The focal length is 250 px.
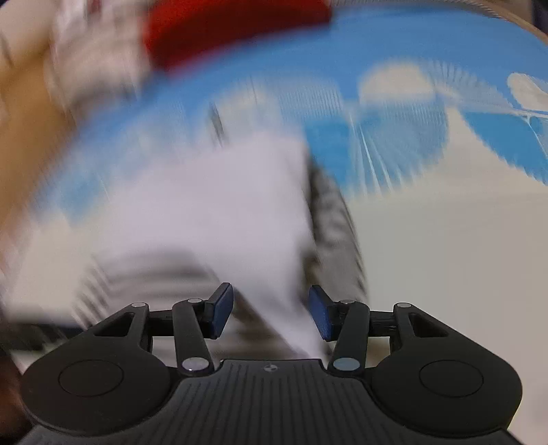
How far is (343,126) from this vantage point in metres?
0.303

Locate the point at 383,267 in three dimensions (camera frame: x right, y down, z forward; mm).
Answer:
(94, 31, 199)

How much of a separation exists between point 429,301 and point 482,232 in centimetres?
8.8

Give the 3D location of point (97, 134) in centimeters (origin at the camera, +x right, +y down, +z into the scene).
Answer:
(-59.4, -32.9, 68.4)

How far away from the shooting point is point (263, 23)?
21.45 inches

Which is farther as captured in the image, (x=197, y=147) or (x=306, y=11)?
(x=306, y=11)

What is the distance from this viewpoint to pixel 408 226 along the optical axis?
0.687 ft

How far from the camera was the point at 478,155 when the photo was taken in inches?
8.41

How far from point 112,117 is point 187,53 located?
349 mm

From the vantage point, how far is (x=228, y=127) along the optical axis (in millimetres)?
388

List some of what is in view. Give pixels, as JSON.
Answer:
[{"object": "white fabric", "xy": [223, 212]}]

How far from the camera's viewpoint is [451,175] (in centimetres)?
21.7

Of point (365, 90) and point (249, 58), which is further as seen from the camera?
point (249, 58)

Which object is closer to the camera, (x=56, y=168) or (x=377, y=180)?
(x=377, y=180)

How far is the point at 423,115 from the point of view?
0.884ft

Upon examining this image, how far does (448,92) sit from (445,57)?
154 millimetres

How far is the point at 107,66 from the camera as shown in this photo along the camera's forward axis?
618 millimetres

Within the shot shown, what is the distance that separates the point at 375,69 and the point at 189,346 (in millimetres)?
475
